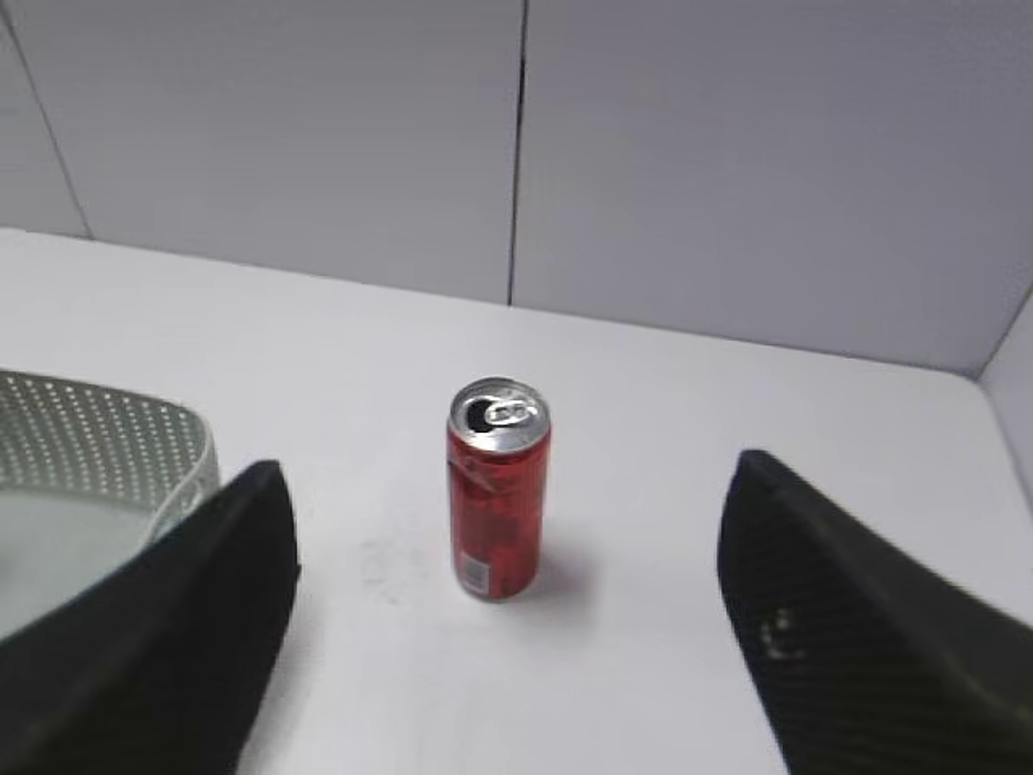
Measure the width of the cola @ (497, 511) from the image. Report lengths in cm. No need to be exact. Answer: around 5 centimeters
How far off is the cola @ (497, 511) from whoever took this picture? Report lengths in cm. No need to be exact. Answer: around 42 centimeters
